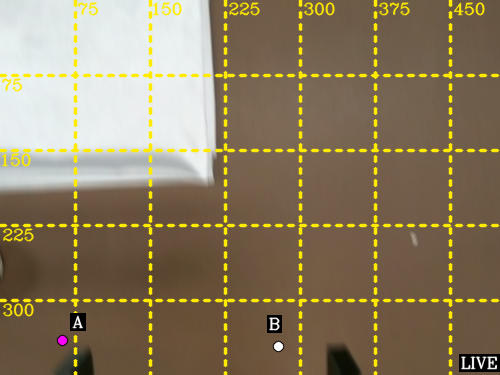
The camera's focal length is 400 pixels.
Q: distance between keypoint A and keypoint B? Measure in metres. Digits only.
0.34
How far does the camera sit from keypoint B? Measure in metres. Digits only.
0.61
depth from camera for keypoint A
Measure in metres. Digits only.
0.60
